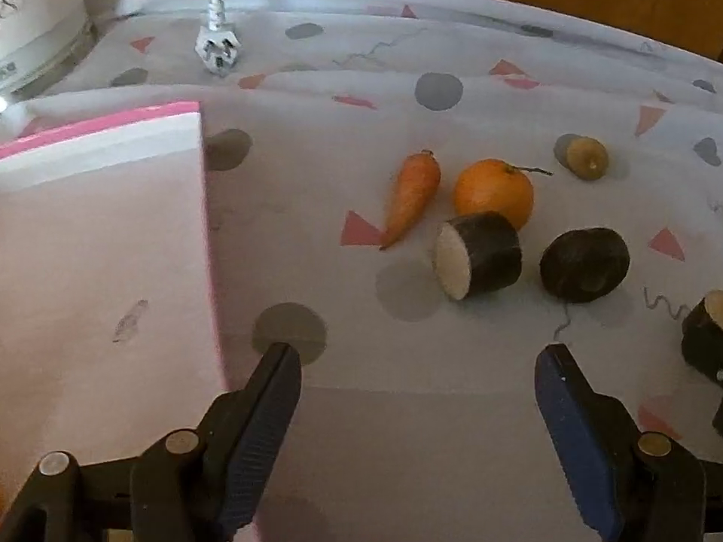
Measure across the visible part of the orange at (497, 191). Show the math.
Physical span ≈ 3.9 cm
Edge pixels: (456, 181), (533, 200)
Apparent span = √((533 - 456)² + (200 - 181)²) = 79 px
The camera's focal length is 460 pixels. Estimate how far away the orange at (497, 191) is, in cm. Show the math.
Depth = focal length × physical span / apparent span = 460 × 3.9 / 79 = 22.7 cm
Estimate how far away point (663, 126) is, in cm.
31.4
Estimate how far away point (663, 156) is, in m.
0.312
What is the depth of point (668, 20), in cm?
40.4
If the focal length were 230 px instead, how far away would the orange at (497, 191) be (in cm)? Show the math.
Depth = focal length × physical span / apparent span = 230 × 3.9 / 79 = 11.4 cm
